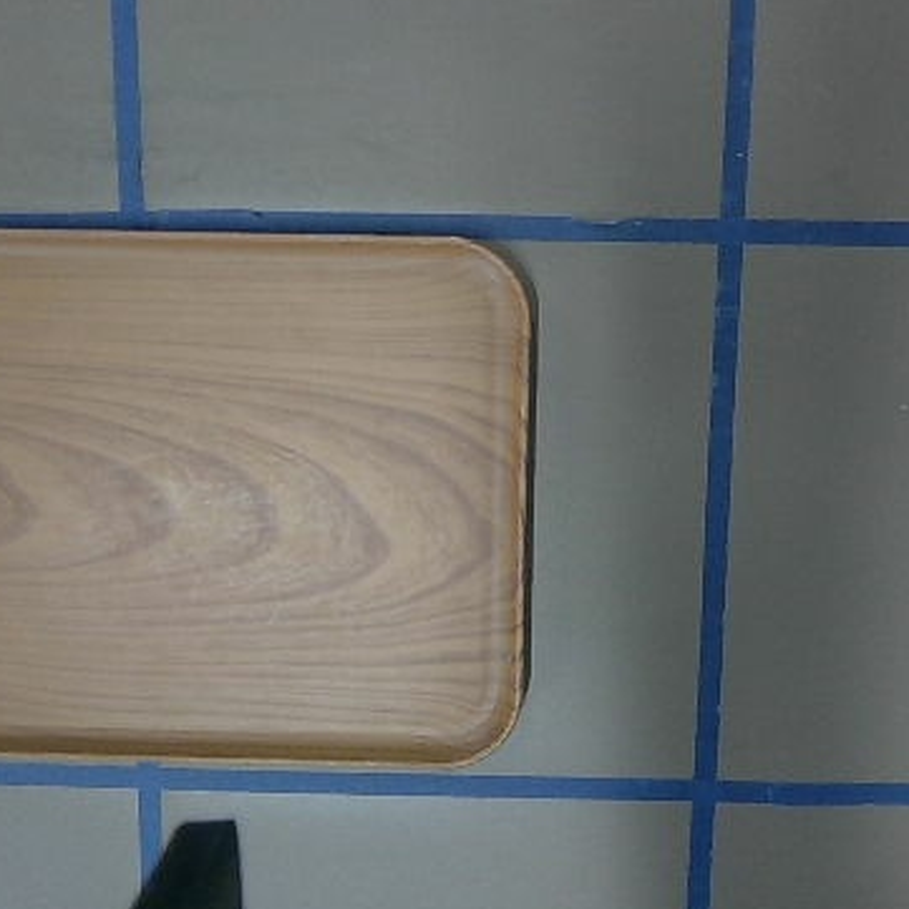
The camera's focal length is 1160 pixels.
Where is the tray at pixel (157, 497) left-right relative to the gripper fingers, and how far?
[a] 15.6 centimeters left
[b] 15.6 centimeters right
[a]
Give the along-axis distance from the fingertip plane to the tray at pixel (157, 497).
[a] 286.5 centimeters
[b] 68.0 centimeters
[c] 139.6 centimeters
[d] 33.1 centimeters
[d]
